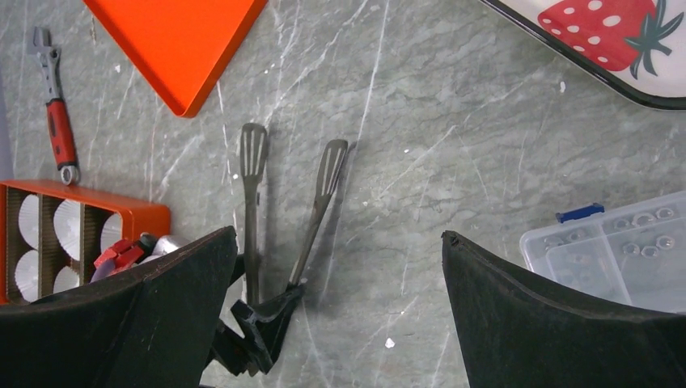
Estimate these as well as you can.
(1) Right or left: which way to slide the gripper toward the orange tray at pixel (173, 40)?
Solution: left
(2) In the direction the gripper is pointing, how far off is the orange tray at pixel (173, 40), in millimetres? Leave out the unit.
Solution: 343
